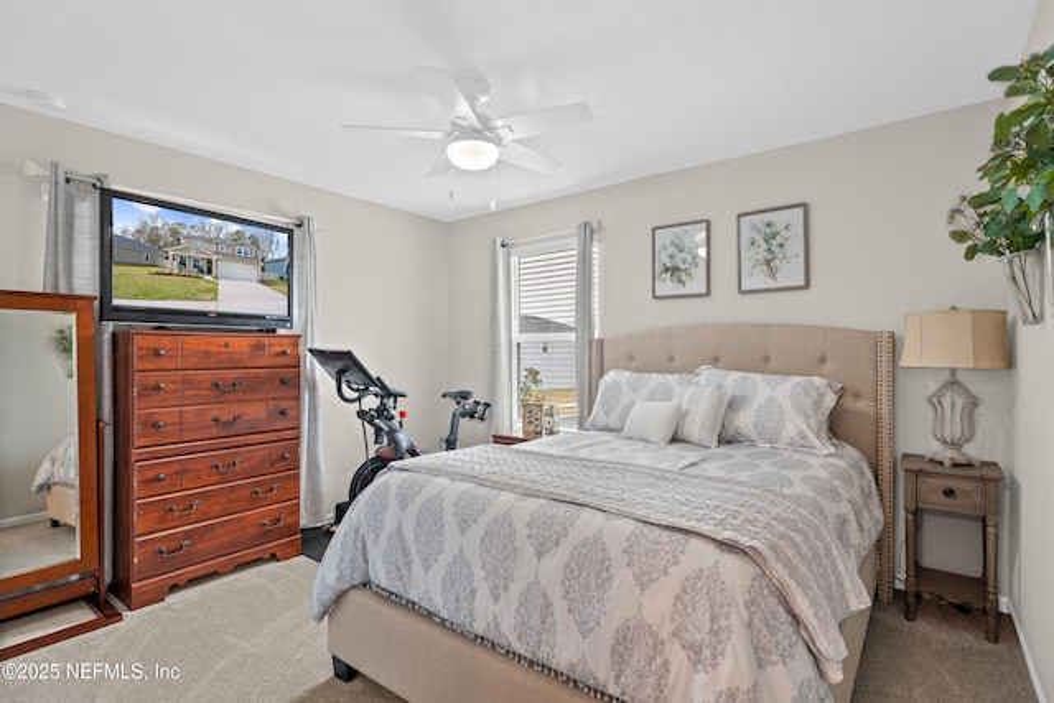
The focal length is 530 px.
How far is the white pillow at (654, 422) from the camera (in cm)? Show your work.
Opposite edges: (624, 422), (678, 422)
True size: about 30.7 cm
Size in pixels = 678 - 624 = 54 px
Distance from the camera = focal length * true size / size in pixels = 530 * 30.7 / 54 = 301.3 cm
